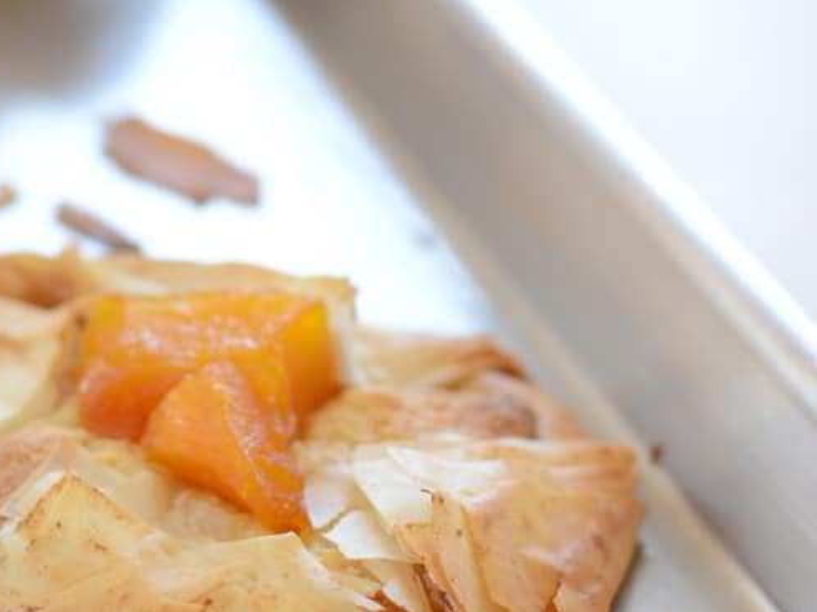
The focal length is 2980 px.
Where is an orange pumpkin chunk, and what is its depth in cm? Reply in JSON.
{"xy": [200, 339], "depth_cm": 32.4}
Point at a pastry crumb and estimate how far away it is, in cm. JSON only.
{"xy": [177, 162], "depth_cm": 38.6}
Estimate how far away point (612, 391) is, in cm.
35.3
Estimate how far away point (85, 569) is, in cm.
29.9
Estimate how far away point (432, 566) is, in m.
0.301
